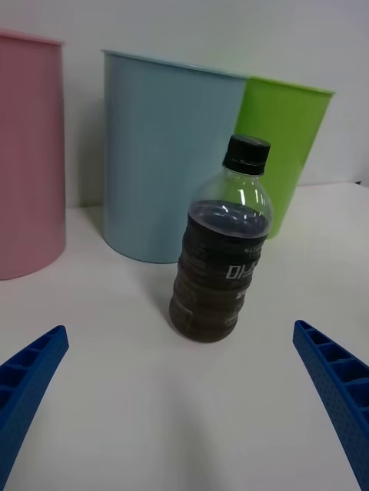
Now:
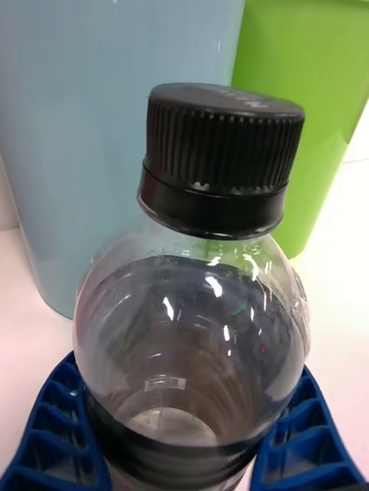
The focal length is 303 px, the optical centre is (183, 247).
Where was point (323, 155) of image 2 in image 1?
[287, 172]
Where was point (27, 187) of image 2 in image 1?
[126, 173]
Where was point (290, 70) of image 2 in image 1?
[268, 122]
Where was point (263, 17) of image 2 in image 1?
[255, 94]
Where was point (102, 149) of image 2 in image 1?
[174, 155]
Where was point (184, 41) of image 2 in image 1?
[218, 110]
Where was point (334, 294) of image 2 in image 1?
[292, 261]
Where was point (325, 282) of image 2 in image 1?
[288, 255]
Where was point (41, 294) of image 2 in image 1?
[110, 244]
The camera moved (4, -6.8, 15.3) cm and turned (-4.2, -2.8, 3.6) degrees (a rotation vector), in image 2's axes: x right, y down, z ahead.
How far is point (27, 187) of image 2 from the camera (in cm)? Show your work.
In image 1: (126, 173)
Lens distortion: small
With the camera's turn undone = (126, 173) rotated by (4.2, 2.8, -3.6) degrees = (135, 153)
Parallax in x = 135 - 27 = 108 px
Pixels from centre = 135 - 183 = -48 px
Depth = (focal length · move right - pixels from centre · move ahead) / parallax = (303 · 4 - (-48) · 15.3) / 108 = (1212 - (-734.4)) / 108 = 1946.4 / 108 = 18.0 cm
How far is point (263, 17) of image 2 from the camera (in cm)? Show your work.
In image 1: (255, 94)
Lens distortion: small
With the camera's turn undone = (255, 94) rotated by (4.2, 2.8, -3.6) degrees = (263, 58)
Parallax in y = 58 - 17 = 41 px
Pixels from centre = 58 - 247 = -189 px
Depth = (focal length · move down - pixels from centre · move ahead) / parallax = (303 · (-6.8) - (-189) · 15.3) / 41 = (-2060.4 - (-2891.7)) / 41 = 831.3 / 41 = 20.3 cm
